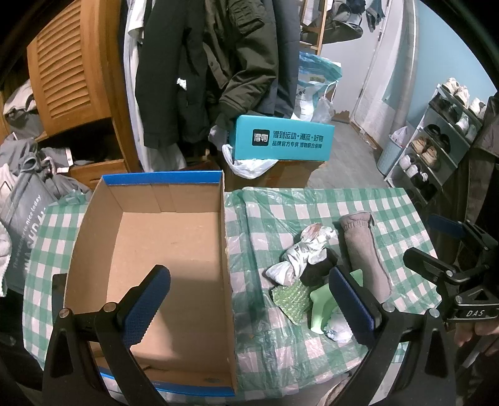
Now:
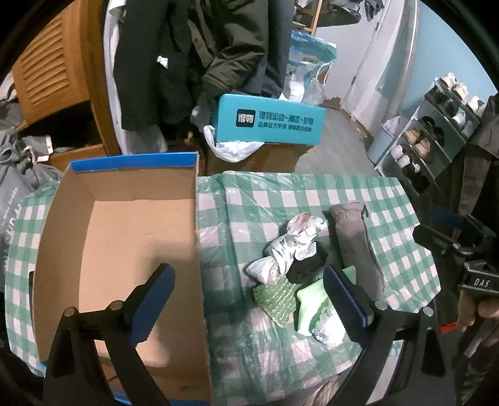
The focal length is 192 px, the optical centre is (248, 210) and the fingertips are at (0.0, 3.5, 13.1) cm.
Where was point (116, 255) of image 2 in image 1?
[144, 262]
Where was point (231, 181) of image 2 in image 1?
[250, 196]
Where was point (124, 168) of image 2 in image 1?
[155, 184]
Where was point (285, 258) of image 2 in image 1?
[299, 262]
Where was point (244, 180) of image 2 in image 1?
[262, 195]
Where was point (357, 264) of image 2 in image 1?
[364, 269]
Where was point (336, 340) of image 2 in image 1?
[346, 337]
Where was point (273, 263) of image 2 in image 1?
[289, 266]
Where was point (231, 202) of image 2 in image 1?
[251, 215]
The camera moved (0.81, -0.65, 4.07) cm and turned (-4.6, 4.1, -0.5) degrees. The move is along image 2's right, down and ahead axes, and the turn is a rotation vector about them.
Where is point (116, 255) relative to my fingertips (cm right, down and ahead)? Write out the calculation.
Match in image 1: (144, 262)
Lens distortion: too large to triangulate
Estimated depth ≈ 25.0 cm
Right of the camera ≈ -21.3 cm
Down from the camera ≈ 7.3 cm
From the fingertips = (right, down, depth) − fingertips = (-21.3, 7.3, 25.0) − (0.0, 3.5, 13.1) = (-21.3, 3.8, 11.9) cm
If I closed now, would that point be between the fingertips? no
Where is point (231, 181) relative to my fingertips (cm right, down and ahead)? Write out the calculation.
Match in image 1: (250, 196)
Lens distortion: small
Without the rotation = (250, 196) rotated by (4.6, -4.1, 0.5) degrees = (236, 180)
Parallax in x = 236 − 231 = 5 px, too small to triangulate
Estimated depth ≈ 34.9 cm
Right of the camera ≈ -3.2 cm
Down from the camera ≈ -5.4 cm
From the fingertips = (right, down, depth) − fingertips = (-3.2, -5.4, 34.9) − (0.0, 3.5, 13.1) = (-3.2, -8.9, 21.8) cm
If I closed now, would that point be between the fingertips? no
